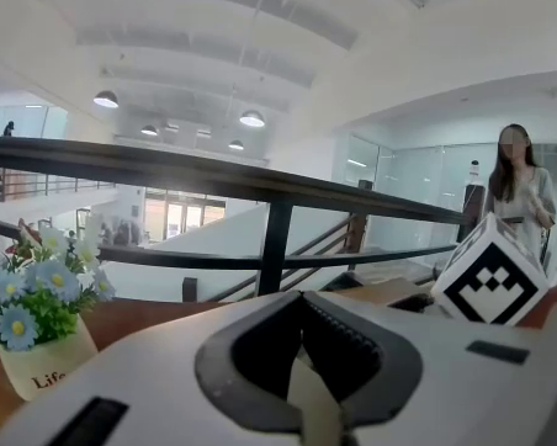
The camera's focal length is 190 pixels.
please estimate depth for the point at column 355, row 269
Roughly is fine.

approximately 105 inches

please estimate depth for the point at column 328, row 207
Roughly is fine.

approximately 20 inches

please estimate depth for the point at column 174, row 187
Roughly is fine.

approximately 15 inches

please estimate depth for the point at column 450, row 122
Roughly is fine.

approximately 89 inches

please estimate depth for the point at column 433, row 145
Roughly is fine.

approximately 112 inches

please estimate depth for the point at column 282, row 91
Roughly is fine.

approximately 169 inches

